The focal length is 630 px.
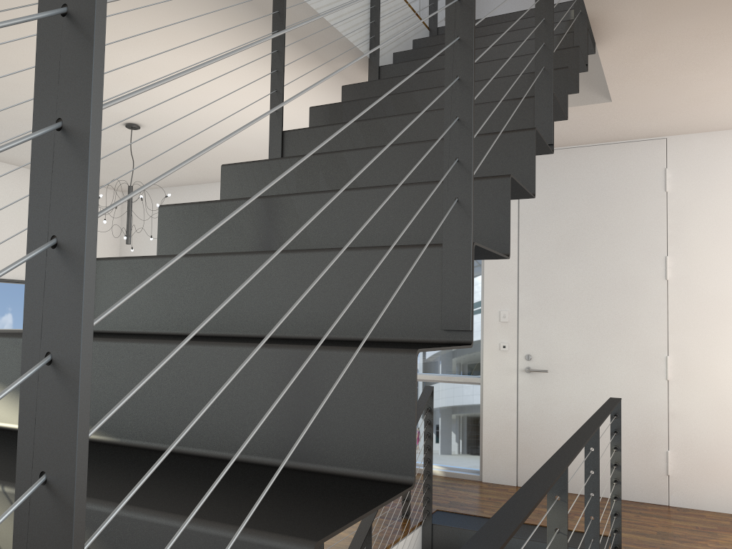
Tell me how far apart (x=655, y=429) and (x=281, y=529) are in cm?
368

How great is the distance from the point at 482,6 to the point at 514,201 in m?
1.40

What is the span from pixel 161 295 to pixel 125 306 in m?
0.10

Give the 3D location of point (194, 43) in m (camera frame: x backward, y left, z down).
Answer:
(-2.68, 0.72, -1.04)

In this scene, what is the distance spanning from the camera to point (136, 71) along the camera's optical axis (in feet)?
9.78

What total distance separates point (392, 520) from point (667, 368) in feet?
6.09

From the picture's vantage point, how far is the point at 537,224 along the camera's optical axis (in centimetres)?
414

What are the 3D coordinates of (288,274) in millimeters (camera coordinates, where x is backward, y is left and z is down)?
(-1172, 143, -31)

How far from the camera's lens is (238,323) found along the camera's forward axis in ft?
3.99

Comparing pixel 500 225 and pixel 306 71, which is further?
pixel 306 71

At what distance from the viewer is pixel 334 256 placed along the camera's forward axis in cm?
113

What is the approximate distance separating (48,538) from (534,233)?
13.2 feet

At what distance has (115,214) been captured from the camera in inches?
226

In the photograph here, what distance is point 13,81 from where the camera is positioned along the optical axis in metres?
3.15

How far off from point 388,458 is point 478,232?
23.9 inches

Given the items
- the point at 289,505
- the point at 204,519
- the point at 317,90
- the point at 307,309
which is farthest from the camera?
the point at 317,90

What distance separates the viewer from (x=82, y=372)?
13.7 inches

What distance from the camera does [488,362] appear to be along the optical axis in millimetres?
4232

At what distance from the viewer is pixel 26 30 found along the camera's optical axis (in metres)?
2.58

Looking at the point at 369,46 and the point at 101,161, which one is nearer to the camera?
the point at 369,46

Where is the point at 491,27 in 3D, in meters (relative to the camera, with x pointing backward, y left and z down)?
(-3.07, -0.61, -1.28)

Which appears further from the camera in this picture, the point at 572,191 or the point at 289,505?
the point at 572,191

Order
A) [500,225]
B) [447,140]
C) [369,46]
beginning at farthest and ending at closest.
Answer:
[369,46], [500,225], [447,140]
